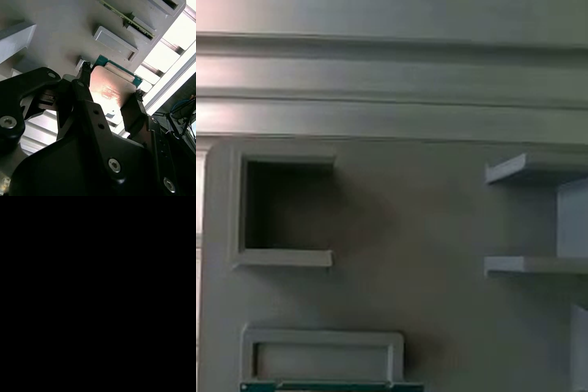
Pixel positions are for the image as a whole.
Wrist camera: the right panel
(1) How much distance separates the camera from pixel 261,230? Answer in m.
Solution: 0.230
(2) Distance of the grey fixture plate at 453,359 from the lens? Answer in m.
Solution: 0.240
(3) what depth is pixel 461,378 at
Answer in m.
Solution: 0.239
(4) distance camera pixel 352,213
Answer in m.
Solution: 0.239
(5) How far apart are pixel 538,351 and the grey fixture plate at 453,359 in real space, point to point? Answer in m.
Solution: 0.033
